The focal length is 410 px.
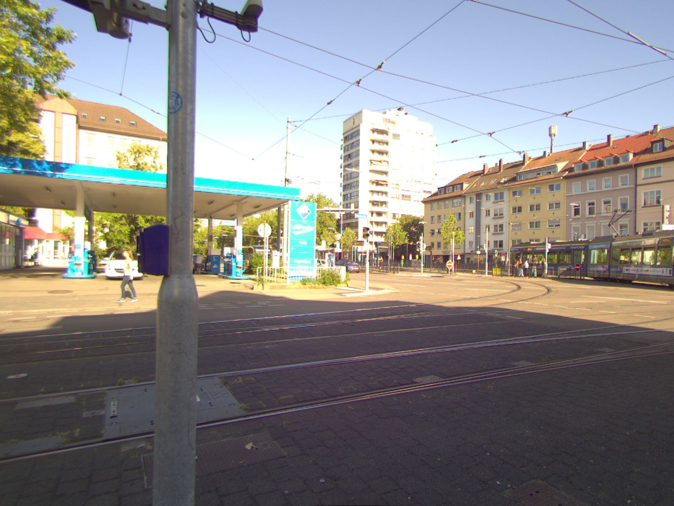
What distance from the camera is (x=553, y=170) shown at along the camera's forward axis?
63.3 meters

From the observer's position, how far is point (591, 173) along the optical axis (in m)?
58.0

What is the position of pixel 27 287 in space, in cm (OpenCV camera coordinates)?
(-1131, 121, 1582)

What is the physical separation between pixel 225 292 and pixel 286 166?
18.6 metres

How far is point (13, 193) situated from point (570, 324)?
3095 cm

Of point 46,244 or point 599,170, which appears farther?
point 599,170

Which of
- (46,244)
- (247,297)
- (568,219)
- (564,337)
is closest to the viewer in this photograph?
(564,337)

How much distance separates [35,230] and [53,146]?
10.2 meters

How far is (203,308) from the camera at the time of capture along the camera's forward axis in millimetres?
11322

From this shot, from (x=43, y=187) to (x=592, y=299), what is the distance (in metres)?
27.2

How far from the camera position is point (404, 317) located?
30.7 feet

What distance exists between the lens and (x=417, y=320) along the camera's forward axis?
29.3 feet

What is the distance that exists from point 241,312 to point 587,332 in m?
7.50

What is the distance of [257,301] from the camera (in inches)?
524

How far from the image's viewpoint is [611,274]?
98.8 feet

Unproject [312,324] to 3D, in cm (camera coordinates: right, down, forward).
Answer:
(-47, 135, 814)

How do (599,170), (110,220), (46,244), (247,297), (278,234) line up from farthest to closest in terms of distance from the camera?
(599,170), (110,220), (46,244), (278,234), (247,297)

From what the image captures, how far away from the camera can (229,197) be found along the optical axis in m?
26.0

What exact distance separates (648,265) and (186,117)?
30.1 m

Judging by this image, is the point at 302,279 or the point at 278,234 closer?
the point at 302,279

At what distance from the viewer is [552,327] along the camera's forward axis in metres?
8.12

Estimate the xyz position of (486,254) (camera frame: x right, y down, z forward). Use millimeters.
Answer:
(27916, 207, 76136)

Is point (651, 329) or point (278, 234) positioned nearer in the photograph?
point (651, 329)
